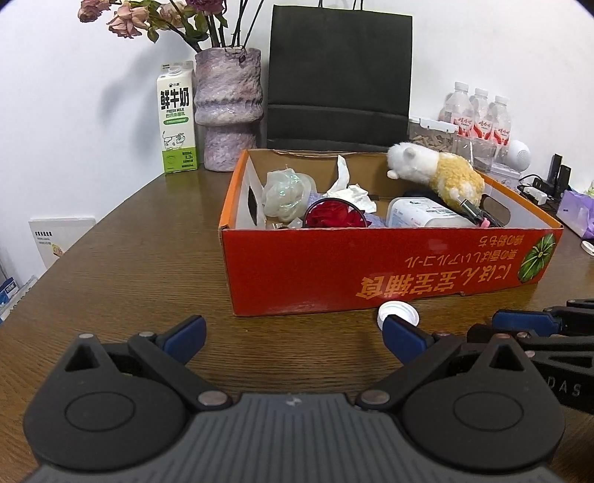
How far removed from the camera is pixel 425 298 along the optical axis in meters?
0.210

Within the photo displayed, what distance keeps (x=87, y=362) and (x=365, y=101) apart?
1.674 feet

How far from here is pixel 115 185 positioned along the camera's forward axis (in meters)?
0.651

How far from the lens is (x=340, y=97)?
1.423 feet

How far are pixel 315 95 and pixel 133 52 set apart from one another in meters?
0.482

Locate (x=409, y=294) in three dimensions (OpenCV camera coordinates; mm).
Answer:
(88, 34, 197)

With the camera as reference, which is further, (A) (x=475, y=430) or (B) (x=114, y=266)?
(B) (x=114, y=266)

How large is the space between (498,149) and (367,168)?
1.378 feet

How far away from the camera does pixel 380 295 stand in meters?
0.193

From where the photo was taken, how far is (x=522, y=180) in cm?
53.0

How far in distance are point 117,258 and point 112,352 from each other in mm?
219

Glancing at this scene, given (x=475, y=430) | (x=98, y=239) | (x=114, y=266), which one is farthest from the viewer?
(x=98, y=239)

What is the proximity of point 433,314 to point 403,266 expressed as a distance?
0.055 m

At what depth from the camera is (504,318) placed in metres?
0.162

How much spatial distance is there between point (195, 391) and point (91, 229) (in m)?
0.365

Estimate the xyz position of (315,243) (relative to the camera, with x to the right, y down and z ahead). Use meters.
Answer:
(0.012, -0.003, 0.162)

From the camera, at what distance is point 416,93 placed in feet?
1.663

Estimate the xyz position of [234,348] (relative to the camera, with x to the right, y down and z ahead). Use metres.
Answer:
(-0.040, 0.065, 0.171)

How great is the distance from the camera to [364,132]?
46.0 cm

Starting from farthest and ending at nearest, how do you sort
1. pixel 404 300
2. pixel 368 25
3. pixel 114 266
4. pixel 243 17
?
pixel 243 17 > pixel 368 25 > pixel 114 266 > pixel 404 300

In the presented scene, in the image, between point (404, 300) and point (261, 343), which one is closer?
point (261, 343)

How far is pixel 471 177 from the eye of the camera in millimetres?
267

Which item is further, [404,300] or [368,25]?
[368,25]
